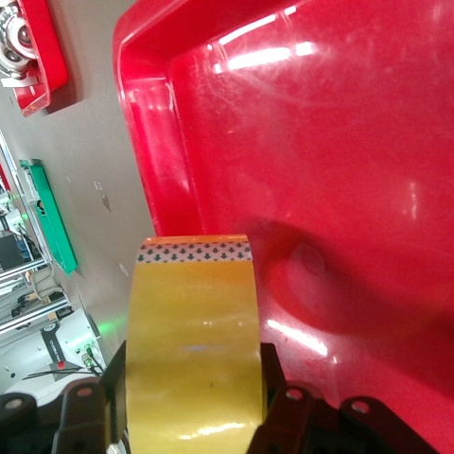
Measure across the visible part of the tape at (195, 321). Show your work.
Real size ≈ 5.4 cm
Opposite edges: (126, 346), (259, 344)
Apparent size = sqrt((259 - 126)^2 + (346 - 344)^2) = 133 px
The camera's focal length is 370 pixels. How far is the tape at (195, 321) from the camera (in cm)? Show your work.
Distance from the camera = focal length * real size / apparent size = 370 * 5.4 / 133 = 15.0 cm
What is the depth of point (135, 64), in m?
0.23
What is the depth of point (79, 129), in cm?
48.9
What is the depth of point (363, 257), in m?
0.16
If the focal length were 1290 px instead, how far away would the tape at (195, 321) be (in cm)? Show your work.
Distance from the camera = focal length * real size / apparent size = 1290 * 5.4 / 133 = 52.4 cm
